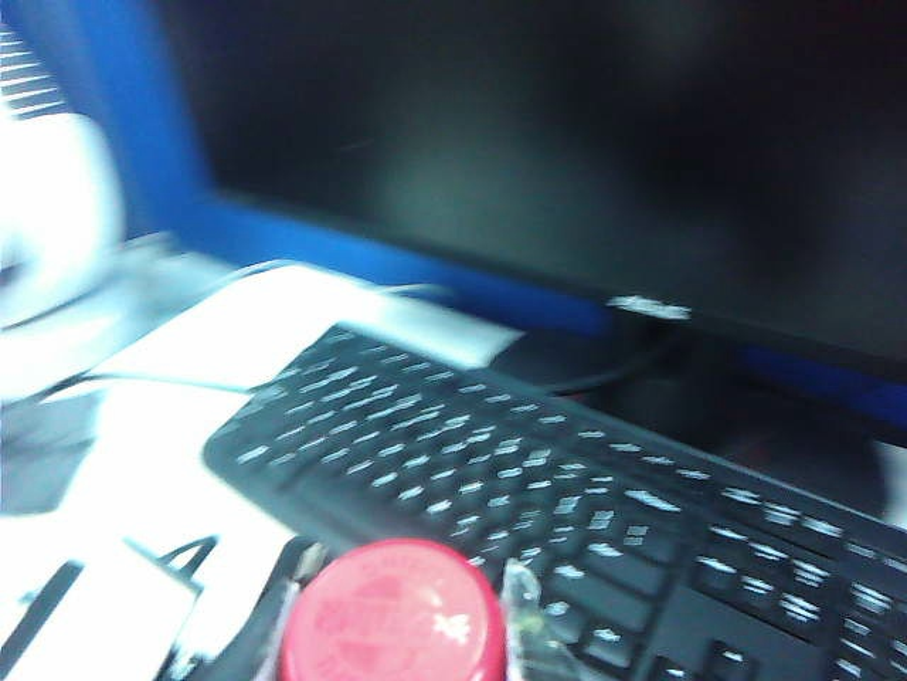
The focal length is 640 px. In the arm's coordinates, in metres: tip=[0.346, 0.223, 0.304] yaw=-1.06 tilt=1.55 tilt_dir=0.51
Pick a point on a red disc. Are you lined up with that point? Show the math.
Red disc: pixel (393, 613)
Spot straight below the gripper: (401, 589)
Error right in the image ≈ 0.000 m
Error up in the image ≈ -0.006 m
Image right, in the arm's axes = (cos(yaw), sin(yaw)) = (cos(-1.06), sin(-1.06)) = (0.489, -0.872)
Image up, in the arm's axes = (-sin(yaw), cos(yaw)) = (0.872, 0.489)
Move = error right × image right + error up × image up = 0.000 × (0.489, -0.872) + (-0.006) × (0.872, 0.489) = (-0.005, -0.003) m
Goal = tip + move = (0.346, 0.223) + (-0.005, -0.003) = (0.341, 0.220) m
Length of the move = √((-0.005)² + (-0.003)²) = 0.006 m
Lined up (within 0.02 m)? 0.006 < 0.02, so yes
